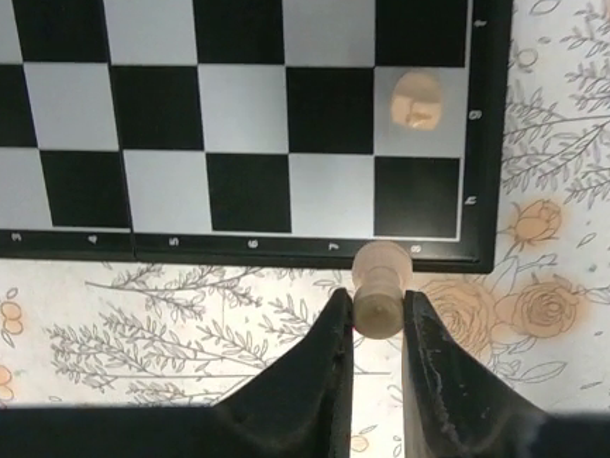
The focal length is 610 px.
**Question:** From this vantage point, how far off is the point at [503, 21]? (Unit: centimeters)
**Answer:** approx. 19.9 centimeters

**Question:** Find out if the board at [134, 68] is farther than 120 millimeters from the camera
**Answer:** yes

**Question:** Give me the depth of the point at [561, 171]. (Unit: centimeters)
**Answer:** approx. 22.7 centimeters

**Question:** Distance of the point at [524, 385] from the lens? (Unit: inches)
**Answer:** approx. 10.2 inches

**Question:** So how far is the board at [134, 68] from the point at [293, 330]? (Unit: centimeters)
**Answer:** approx. 12.4 centimeters

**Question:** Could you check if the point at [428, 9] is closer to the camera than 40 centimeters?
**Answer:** yes

